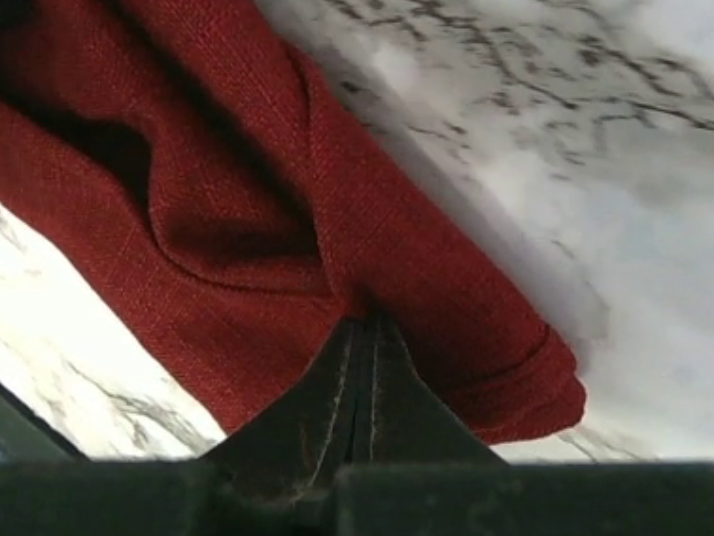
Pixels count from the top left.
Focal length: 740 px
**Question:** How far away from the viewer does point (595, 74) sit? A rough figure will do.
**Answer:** It's 11 centimeters away.

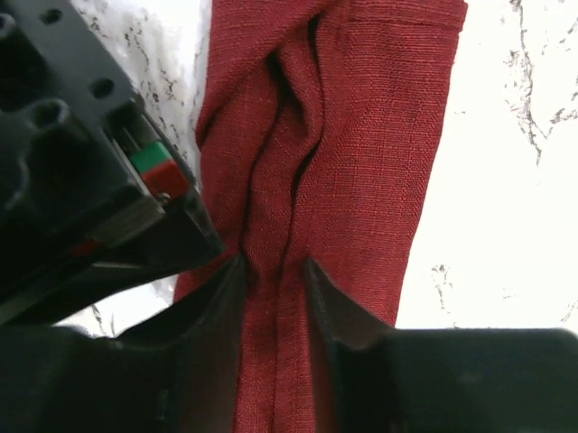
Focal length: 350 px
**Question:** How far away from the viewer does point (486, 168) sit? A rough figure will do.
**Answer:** It's 17 centimeters away.

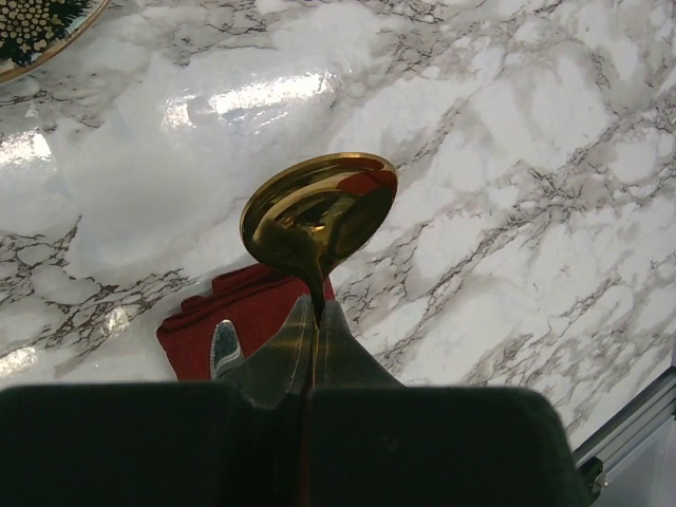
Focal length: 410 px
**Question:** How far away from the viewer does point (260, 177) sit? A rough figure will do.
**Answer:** It's 21 centimeters away.

